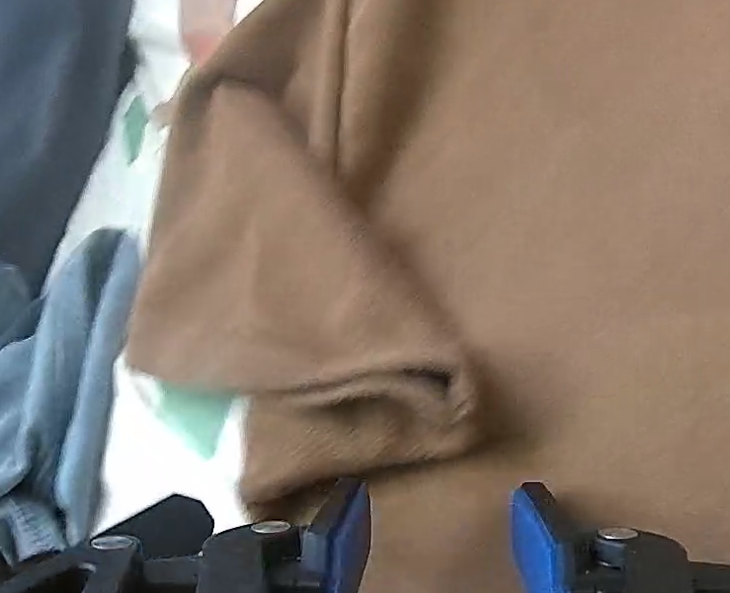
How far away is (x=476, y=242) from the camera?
0.652ft

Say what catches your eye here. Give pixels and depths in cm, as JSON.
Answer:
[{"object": "bunched sleeve", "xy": [362, 395], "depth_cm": 17.9}]

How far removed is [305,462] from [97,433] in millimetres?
167

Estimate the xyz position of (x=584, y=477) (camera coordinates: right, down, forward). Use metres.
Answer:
(0.047, 0.039, 0.152)

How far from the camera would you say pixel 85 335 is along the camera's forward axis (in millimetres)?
335

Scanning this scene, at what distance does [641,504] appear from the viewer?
0.141 m

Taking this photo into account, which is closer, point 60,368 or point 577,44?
point 577,44

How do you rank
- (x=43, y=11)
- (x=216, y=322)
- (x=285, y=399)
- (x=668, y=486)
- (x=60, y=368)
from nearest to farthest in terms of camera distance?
(x=668, y=486), (x=285, y=399), (x=216, y=322), (x=60, y=368), (x=43, y=11)

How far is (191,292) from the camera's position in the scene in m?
0.248

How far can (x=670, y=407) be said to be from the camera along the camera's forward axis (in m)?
0.144

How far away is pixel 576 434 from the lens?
0.157m

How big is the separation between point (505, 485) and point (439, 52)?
0.140 meters

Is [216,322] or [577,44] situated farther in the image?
[216,322]

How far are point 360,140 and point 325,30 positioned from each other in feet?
0.197

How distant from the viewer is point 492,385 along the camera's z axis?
177 millimetres

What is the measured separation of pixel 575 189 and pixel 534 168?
0.015m

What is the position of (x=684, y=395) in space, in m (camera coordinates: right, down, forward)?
(0.066, 0.020, 0.143)

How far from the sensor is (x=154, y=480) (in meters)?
0.274
